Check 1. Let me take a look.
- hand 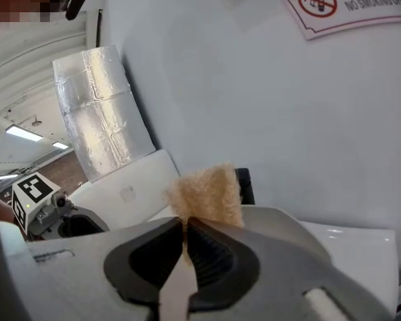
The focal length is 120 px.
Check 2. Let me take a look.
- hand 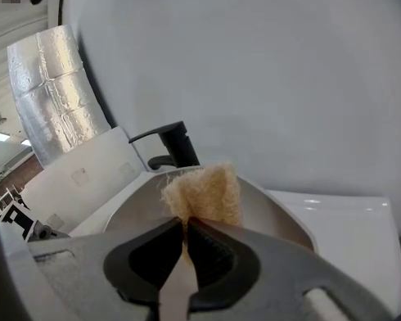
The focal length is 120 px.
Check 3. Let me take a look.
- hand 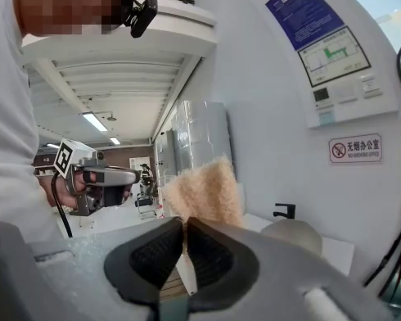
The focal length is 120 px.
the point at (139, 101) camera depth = 2324 millimetres
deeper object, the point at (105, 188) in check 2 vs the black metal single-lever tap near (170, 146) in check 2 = the point at (105, 188) in check 2
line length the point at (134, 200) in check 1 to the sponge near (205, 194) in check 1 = 473 millimetres
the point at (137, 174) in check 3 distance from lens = 213 millimetres
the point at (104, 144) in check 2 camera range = 410 millimetres
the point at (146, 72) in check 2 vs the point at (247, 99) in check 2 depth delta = 69 millimetres
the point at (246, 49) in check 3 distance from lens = 709 millimetres
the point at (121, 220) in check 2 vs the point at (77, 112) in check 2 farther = the point at (77, 112) in check 2
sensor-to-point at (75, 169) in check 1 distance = 3486 millimetres
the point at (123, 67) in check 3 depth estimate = 1286 millimetres
